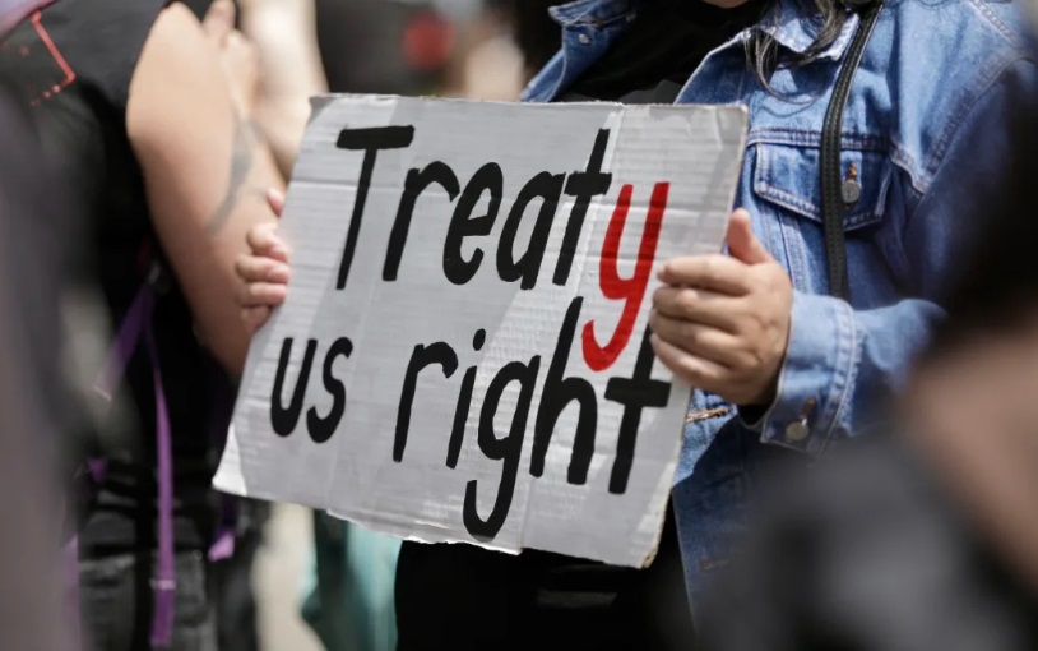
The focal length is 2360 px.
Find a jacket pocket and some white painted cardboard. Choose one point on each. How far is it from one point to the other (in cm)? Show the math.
Jacket pocket: pixel (805, 181), depth ≈ 173.1 cm
White painted cardboard: pixel (471, 310), depth ≈ 184.7 cm
Gap in the image plane ≈ 26.4 cm
Depth gap = 184.7 - 173.1 = 11.6 cm
Total distance = √(gap in the image plane² + depth gap²) = √(26.4² + 11.6²) = 28.8 cm
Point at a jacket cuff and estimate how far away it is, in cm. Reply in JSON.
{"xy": [811, 377], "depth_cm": 166.8}
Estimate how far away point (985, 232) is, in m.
1.249
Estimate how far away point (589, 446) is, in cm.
174.4
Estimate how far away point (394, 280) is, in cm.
191.0
